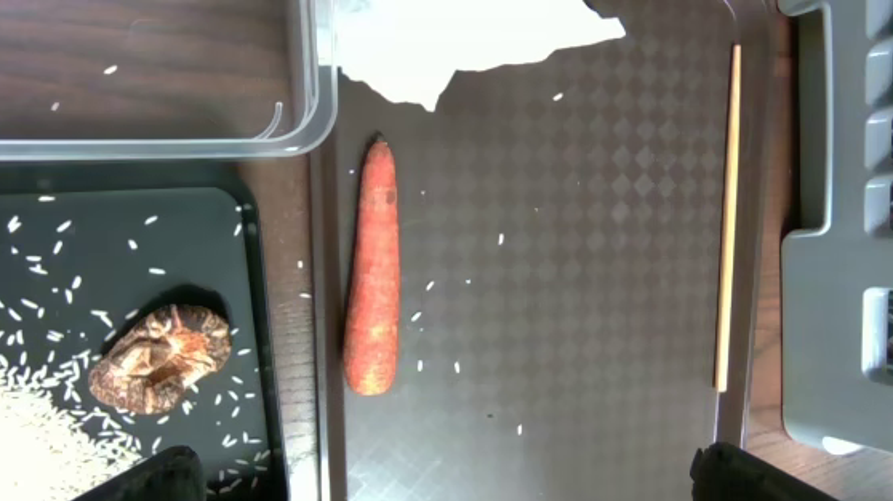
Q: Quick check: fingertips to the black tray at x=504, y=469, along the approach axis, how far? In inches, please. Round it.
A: Approximately 7 in.
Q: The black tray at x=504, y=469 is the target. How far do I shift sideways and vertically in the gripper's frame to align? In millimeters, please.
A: 33 mm to the right / 180 mm down.
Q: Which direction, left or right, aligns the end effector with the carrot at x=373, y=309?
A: Left.
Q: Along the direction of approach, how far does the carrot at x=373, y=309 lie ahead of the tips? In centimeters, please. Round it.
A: Approximately 17 cm.
